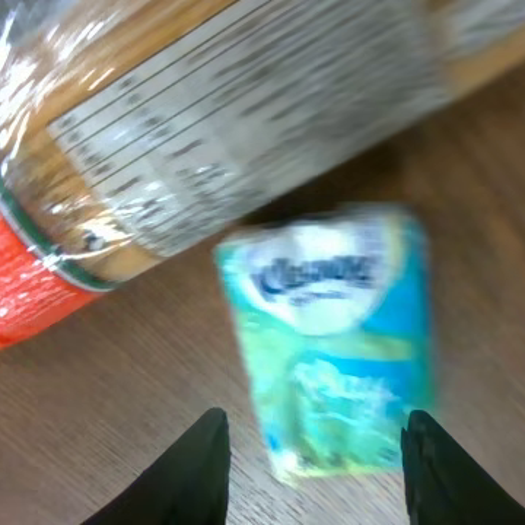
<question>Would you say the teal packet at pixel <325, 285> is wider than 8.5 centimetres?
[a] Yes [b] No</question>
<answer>b</answer>
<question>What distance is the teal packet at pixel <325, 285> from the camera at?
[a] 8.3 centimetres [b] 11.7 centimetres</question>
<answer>b</answer>
